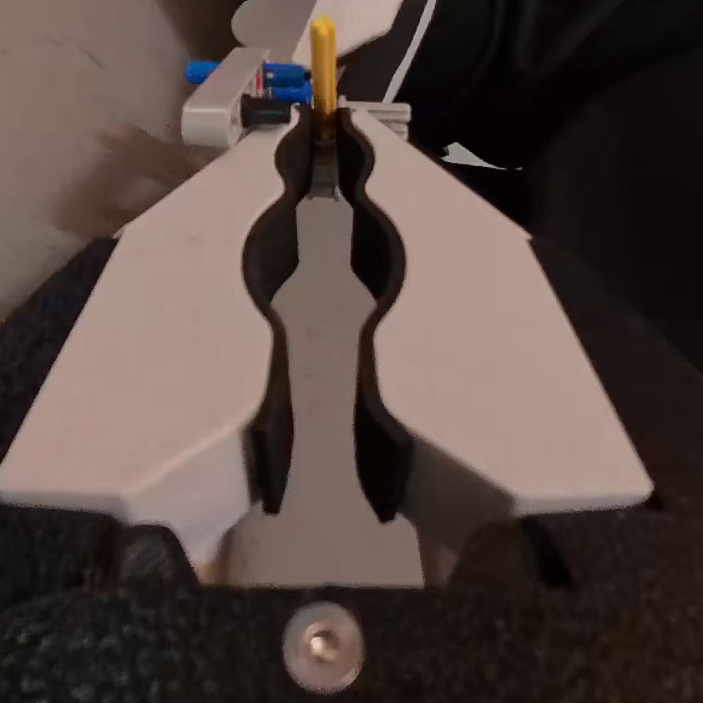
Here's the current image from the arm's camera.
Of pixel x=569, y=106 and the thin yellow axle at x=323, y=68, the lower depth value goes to the thin yellow axle at x=323, y=68.
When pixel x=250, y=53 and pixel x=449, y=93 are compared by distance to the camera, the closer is pixel x=250, y=53.
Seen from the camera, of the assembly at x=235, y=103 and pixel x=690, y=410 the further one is the assembly at x=235, y=103.
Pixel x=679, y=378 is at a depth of 8.1 centimetres.
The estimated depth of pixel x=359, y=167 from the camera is 11.4 centimetres.
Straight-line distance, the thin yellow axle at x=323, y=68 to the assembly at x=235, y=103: 2.0 centimetres.
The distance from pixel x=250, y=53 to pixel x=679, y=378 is 10.1 centimetres.
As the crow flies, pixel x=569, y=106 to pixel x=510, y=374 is 38.5 centimetres.
